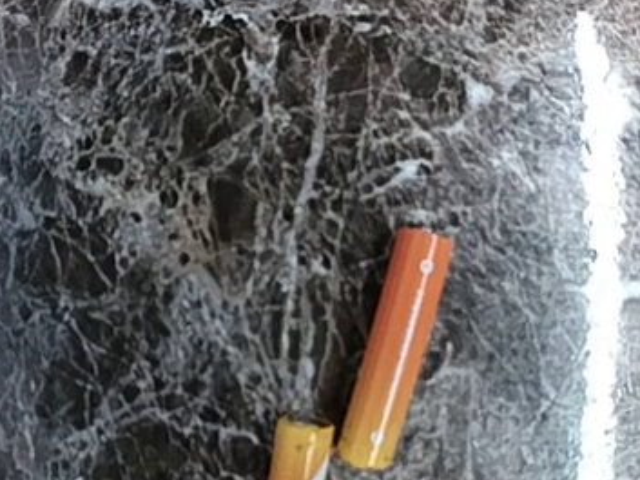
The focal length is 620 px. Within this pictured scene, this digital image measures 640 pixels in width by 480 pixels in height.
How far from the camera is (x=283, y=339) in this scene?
115mm

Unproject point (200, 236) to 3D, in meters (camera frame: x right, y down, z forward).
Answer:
(-0.023, -0.001, 0.116)

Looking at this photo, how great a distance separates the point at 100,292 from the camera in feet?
0.380

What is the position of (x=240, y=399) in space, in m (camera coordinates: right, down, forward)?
(-0.015, 0.030, 0.114)

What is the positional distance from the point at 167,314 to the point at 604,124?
0.312ft

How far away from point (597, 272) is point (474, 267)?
0.026m

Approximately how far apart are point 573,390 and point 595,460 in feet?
0.053

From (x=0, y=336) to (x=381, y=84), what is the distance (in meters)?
0.092

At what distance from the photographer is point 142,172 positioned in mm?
117

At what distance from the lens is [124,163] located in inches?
4.61

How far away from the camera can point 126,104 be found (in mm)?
118

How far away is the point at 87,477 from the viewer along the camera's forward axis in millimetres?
114

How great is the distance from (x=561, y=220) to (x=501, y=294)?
0.019 metres

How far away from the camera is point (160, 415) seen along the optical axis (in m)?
0.114

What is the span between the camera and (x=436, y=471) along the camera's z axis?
11.3cm

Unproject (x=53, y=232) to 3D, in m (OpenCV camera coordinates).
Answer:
(-0.053, -0.002, 0.116)

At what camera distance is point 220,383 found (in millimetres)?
115

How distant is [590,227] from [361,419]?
0.058 metres
